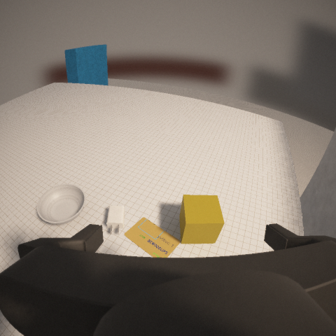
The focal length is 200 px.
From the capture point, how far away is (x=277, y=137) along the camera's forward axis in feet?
2.24

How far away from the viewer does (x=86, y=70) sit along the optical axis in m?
1.54

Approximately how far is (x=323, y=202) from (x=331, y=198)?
66 mm

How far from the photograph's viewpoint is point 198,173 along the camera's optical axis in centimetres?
47.7

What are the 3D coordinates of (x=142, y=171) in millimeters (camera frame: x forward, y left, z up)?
(470, 61, -8)

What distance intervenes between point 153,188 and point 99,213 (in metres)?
0.13

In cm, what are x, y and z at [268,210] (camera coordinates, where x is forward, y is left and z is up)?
(38.9, -22.1, -9.2)

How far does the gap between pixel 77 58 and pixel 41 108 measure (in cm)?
87.0

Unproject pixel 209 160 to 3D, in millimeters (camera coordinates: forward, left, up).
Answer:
(526, -113, 22)

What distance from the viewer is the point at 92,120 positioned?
2.254 feet

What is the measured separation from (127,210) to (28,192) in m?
0.25

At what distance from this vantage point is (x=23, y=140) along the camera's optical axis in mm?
558

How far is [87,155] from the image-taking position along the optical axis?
507 mm

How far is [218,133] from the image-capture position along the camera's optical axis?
25.89 inches

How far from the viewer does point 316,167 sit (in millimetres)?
2164

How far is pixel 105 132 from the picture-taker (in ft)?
2.02

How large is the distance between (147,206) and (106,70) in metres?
1.87
